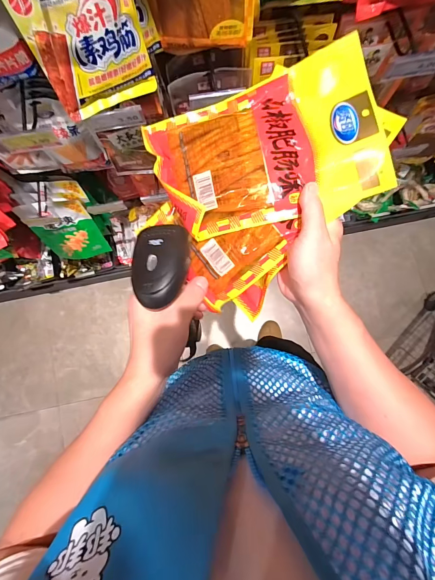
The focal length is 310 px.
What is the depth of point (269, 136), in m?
0.334
